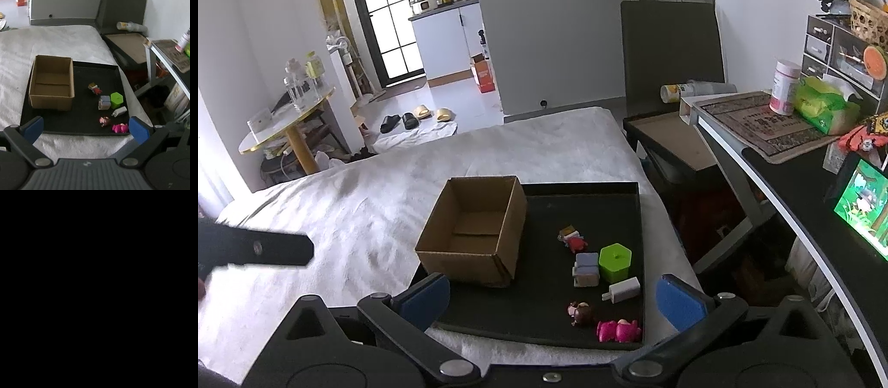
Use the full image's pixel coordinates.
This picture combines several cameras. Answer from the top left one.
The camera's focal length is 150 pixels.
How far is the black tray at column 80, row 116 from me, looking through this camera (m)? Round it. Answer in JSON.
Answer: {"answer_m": 0.53}
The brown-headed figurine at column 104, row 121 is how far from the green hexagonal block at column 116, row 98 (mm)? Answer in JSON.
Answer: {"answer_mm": 107}
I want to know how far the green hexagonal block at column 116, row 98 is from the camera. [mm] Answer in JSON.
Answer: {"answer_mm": 572}
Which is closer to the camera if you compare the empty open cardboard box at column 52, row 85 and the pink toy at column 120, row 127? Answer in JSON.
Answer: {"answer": "pink toy"}
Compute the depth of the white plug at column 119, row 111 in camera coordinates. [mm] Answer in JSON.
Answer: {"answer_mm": 551}
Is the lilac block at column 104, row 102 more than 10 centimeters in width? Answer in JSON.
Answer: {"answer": false}
